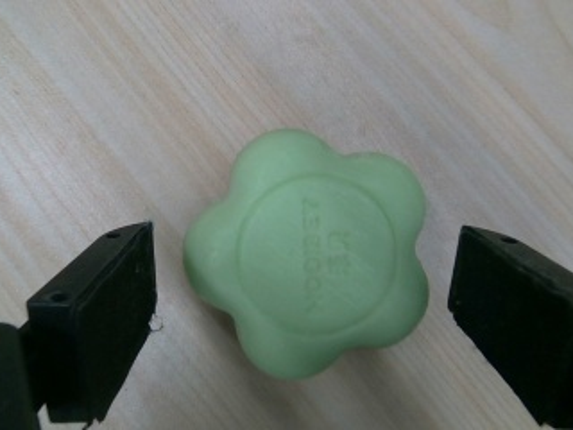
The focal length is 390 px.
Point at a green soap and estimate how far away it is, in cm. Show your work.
Pixel: (299, 260)
Opposite edges: (300, 131), (310, 374)
Apparent span = sqrt((310 - 300)^2 + (374 - 131)^2) = 243 px
Physical span ≈ 6.3 cm
Depth = focal length * physical span / apparent span = 390 * 6.3 / 243 = 10.1 cm
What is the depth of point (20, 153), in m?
0.126
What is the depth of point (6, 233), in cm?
12.5
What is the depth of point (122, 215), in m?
0.127
